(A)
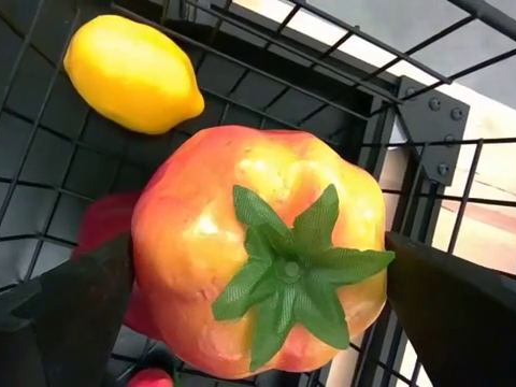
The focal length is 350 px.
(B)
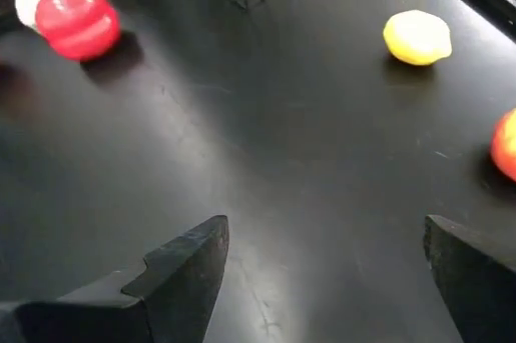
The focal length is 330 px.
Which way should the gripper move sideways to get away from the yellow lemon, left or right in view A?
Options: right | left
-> right
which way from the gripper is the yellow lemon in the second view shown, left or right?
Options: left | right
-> right
